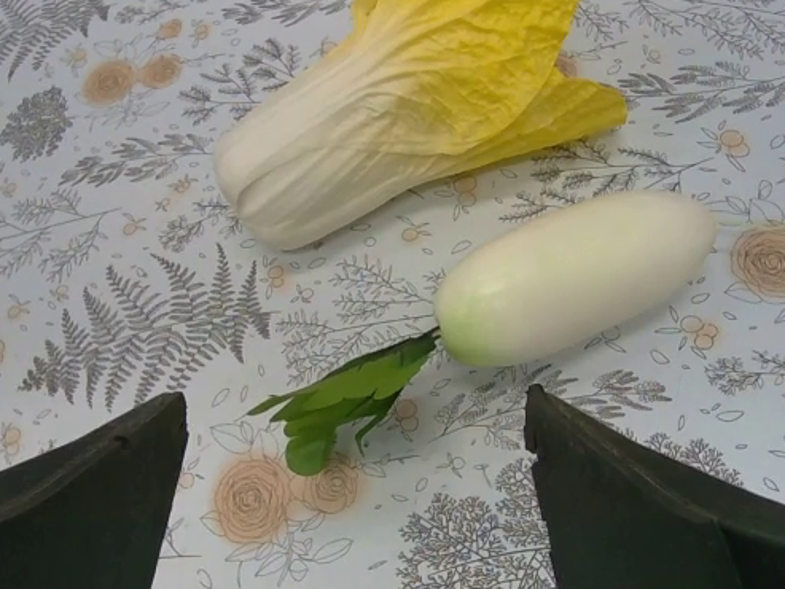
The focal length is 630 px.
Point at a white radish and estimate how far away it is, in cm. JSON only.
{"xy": [575, 276], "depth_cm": 26.3}
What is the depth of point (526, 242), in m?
0.273
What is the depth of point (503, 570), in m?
0.276
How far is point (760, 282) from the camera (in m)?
0.295
